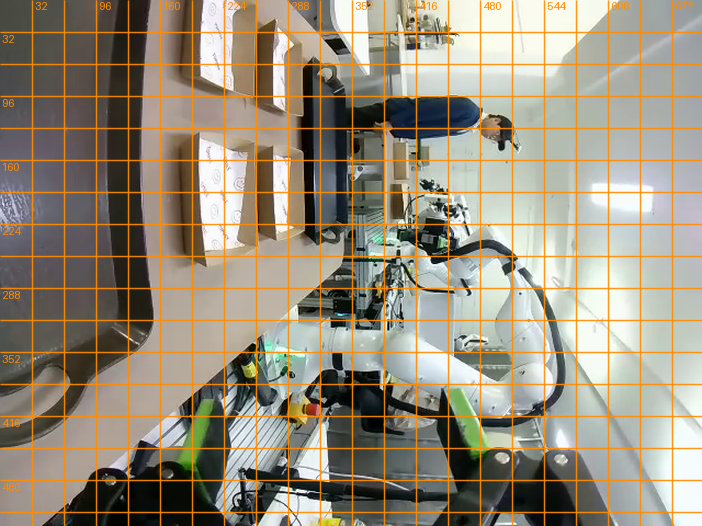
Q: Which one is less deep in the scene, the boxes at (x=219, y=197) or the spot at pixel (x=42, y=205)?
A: the spot at pixel (x=42, y=205)
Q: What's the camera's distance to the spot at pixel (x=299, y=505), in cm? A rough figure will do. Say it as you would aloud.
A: one hundred centimetres
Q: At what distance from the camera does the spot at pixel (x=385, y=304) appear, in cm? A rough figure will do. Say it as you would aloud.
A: two hundred ninety-one centimetres
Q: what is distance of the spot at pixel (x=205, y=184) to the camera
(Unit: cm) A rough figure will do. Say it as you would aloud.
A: forty-five centimetres
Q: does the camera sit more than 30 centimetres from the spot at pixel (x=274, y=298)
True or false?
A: true
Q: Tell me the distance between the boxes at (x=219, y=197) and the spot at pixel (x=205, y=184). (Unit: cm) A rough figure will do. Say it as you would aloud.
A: four centimetres
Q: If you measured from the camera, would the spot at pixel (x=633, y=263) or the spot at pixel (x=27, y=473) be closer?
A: the spot at pixel (x=27, y=473)
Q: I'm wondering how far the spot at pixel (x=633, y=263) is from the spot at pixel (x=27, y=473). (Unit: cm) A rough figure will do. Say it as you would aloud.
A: three hundred twenty-one centimetres
